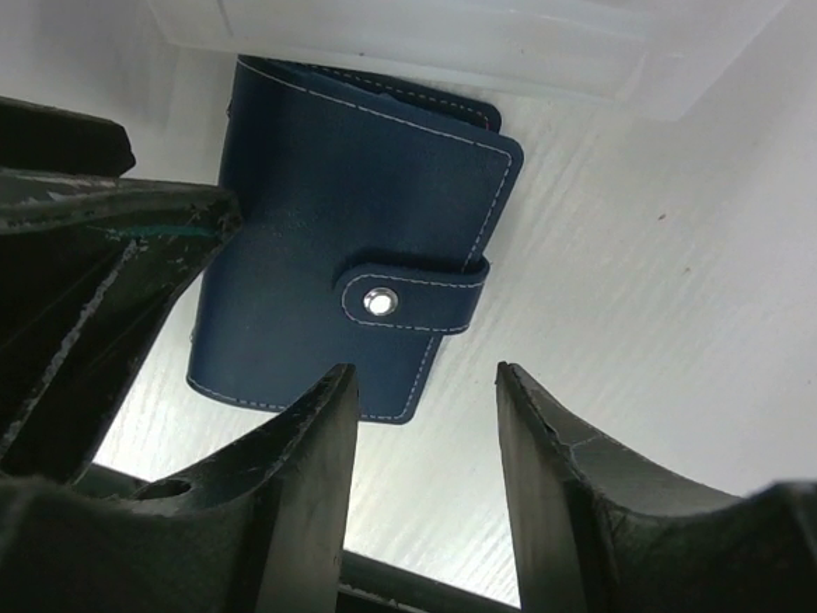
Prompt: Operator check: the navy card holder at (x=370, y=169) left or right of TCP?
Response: Left

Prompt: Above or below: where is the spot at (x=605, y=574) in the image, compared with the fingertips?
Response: Below

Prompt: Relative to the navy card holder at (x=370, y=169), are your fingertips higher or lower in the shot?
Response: Lower

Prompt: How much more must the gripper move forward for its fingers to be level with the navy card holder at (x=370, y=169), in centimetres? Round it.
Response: 4 cm

